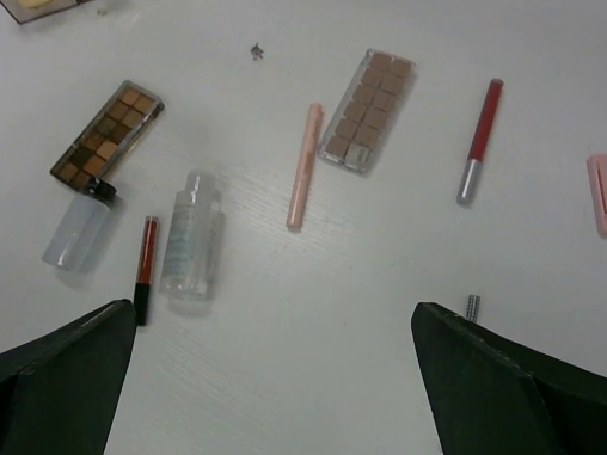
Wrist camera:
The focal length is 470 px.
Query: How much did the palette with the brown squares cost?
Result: Can't tell from a photo.
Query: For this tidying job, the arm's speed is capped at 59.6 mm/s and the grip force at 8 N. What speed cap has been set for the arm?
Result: The arm's speed is capped at 59.6 mm/s.
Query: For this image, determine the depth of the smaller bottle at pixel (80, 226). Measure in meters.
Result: 0.419
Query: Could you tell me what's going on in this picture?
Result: Two dark gripper fingers reach in over a pale surface scattered with makeup-like palettes, slim pencil-like sticks and clear bottles.
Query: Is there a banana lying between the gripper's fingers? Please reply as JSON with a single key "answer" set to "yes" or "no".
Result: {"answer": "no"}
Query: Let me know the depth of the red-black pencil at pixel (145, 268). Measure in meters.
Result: 0.419
